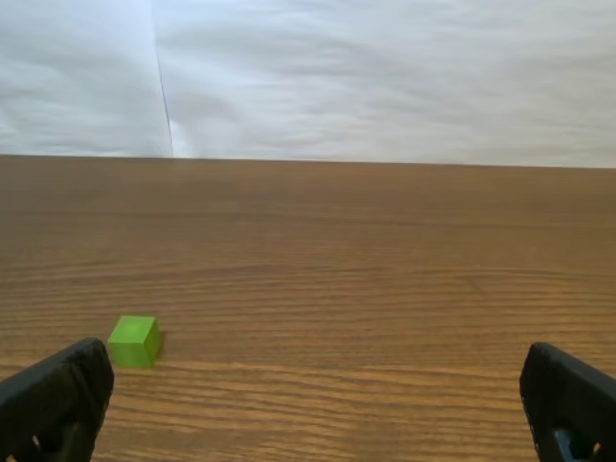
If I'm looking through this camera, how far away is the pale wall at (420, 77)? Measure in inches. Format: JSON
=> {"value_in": 22.6}
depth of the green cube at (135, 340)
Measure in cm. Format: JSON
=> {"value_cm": 30.4}
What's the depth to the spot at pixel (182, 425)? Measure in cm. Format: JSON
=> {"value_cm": 27.3}
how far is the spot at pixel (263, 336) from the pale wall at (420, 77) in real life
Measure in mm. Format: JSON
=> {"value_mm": 423}
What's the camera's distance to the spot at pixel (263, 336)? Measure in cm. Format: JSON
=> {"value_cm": 34.0}
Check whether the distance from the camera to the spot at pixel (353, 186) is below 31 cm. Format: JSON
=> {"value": false}
